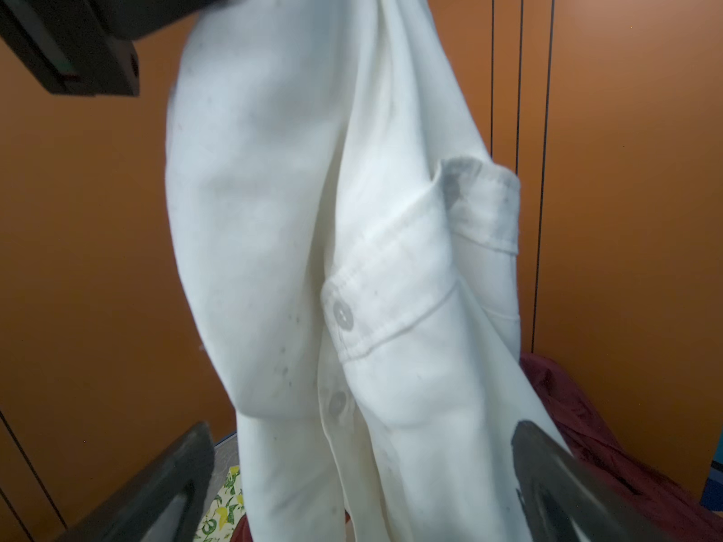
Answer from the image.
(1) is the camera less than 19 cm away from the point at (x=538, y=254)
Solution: No
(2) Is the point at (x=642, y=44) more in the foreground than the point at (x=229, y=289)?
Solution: No
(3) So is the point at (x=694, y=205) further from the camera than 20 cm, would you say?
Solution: Yes
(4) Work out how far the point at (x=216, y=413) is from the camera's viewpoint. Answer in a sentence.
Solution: I'd estimate 61.9 cm.
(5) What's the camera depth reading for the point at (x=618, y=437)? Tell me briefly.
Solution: 43.4 cm from the camera.
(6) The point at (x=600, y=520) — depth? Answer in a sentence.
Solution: The depth is 6.2 cm.
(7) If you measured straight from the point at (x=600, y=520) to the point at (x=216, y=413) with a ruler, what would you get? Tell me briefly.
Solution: About 68.8 cm apart.
